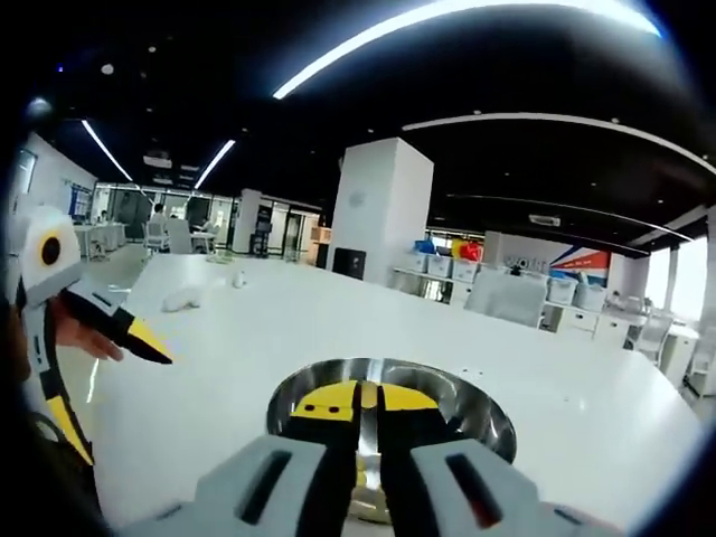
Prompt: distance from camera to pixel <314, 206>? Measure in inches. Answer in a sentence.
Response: Measured from the camera, pixel <314, 206> is 211.3 in away.

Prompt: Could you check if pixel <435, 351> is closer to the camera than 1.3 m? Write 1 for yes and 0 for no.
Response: 1

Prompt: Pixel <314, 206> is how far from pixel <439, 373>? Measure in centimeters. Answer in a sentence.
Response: Pixel <439, 373> and pixel <314, 206> sit about 555.3 cm from each other.

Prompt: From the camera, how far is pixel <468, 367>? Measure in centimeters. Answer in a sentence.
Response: The depth of pixel <468, 367> is 44.0 cm.

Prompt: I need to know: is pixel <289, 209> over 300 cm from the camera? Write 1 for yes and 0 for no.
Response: 1

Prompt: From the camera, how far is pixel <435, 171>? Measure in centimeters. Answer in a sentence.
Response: In this image, the depth of pixel <435, 171> is roughly 413.2 cm.

